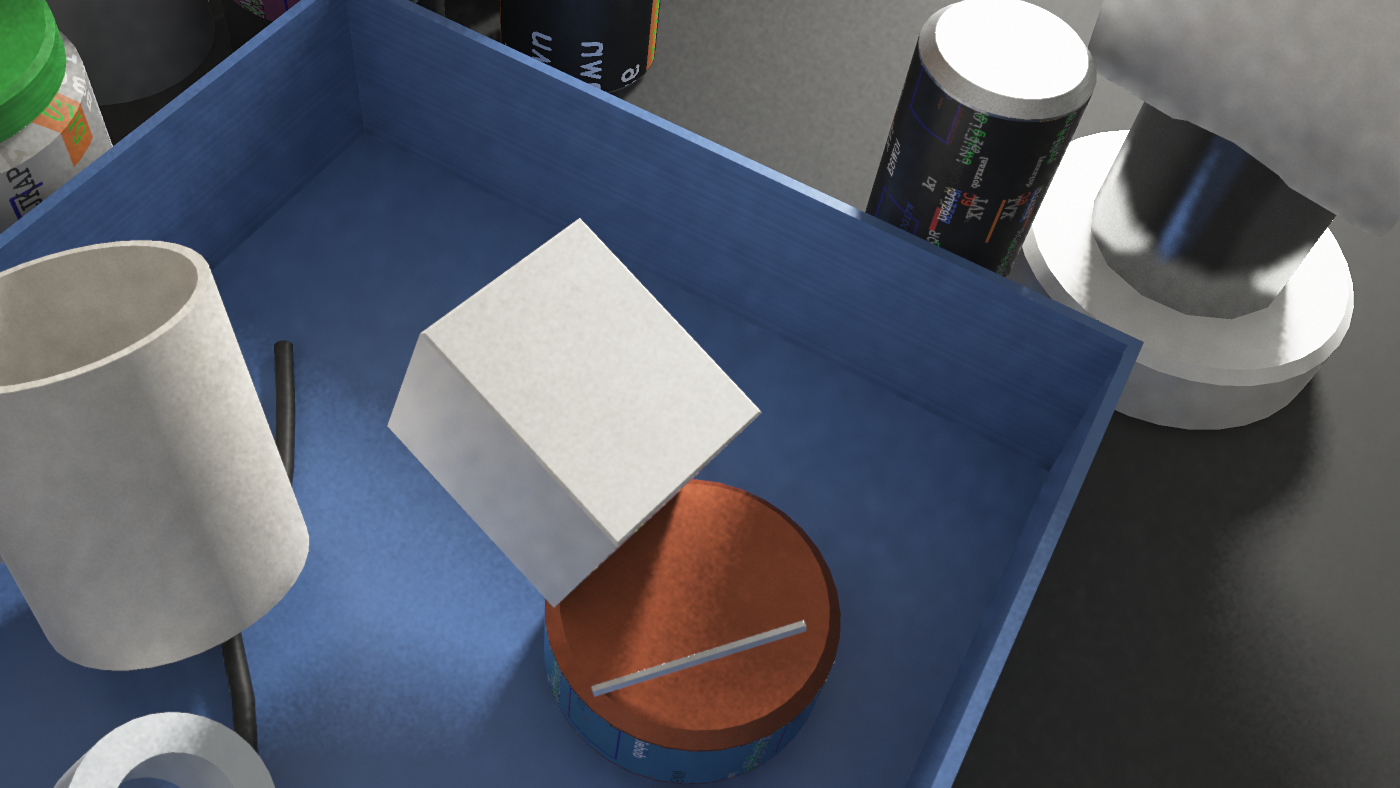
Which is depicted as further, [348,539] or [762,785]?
[348,539]

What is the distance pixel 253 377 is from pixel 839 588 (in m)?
0.21

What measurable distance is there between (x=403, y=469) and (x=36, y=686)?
0.398 feet

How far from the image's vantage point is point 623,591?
360 mm

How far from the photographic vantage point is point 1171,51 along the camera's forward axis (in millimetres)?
379

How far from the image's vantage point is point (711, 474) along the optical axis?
16.83 inches

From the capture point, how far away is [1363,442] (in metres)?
0.47

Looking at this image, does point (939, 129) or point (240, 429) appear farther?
point (939, 129)

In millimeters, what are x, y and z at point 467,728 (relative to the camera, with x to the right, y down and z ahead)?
(-67, 97, 368)

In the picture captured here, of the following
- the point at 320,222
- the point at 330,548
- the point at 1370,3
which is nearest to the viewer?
the point at 1370,3

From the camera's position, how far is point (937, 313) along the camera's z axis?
41.6 centimetres

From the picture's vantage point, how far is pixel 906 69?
0.57m

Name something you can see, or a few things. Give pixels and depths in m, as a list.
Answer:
- box (564, 408): 0.308 m

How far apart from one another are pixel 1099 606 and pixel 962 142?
0.16 m

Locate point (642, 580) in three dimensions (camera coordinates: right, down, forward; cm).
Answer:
(-1.6, 5.3, 36.3)

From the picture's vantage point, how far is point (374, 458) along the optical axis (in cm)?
41.7

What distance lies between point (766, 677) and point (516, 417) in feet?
0.35

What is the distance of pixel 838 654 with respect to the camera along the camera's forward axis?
394 millimetres
